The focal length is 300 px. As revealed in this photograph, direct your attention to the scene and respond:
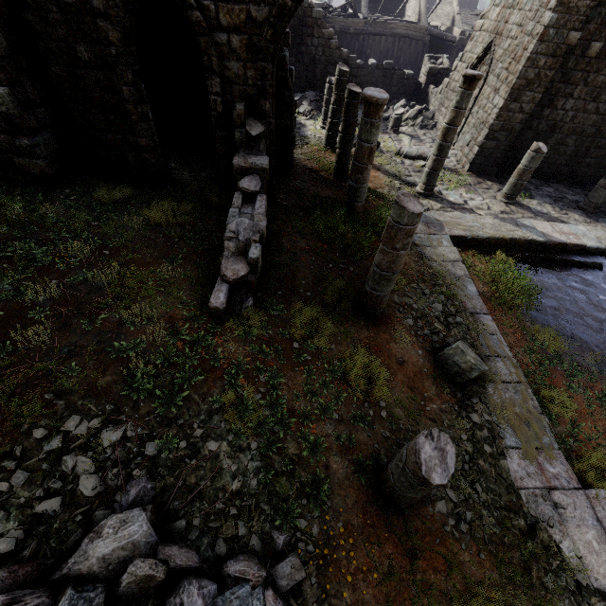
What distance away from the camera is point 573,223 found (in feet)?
37.9

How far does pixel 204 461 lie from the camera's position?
385 cm

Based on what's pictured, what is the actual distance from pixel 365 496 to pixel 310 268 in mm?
4500

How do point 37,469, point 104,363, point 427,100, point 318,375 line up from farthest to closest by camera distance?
point 427,100
point 318,375
point 104,363
point 37,469

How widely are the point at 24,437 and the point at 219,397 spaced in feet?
7.11

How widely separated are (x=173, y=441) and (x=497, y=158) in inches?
645

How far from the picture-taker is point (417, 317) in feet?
22.9

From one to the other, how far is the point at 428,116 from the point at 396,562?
70.7 feet

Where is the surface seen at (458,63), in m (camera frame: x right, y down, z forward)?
(8.20, -12.58, 15.95)

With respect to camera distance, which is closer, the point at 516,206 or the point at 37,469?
the point at 37,469

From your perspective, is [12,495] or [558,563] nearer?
[12,495]

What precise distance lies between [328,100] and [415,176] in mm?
6690

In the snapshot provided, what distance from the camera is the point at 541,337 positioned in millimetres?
7488

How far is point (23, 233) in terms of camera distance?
5520 mm

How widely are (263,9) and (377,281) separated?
5.41m

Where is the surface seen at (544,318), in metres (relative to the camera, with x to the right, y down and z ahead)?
(6.64, 0.43, 8.32)

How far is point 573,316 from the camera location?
8.50 m

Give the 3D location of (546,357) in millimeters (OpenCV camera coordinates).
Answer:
(5840, 1304, 7258)

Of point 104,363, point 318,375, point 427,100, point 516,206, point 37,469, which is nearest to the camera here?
point 37,469

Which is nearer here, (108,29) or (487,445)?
(487,445)

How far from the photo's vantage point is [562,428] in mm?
5898

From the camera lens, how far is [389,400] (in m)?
5.28

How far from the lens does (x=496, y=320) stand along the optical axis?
770 centimetres
